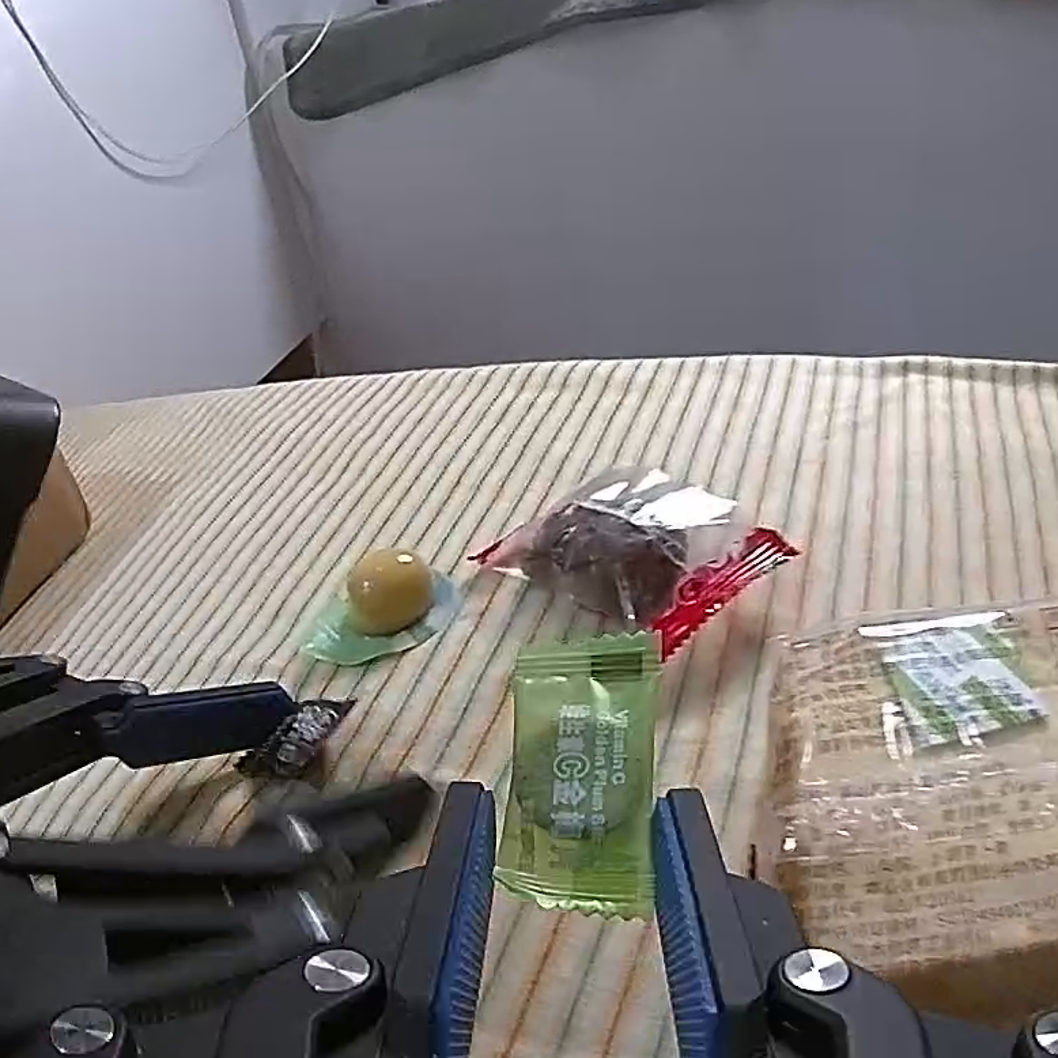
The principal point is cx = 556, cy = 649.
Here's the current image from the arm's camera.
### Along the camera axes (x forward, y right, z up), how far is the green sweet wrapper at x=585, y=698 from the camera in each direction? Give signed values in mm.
(131, 4, -16)

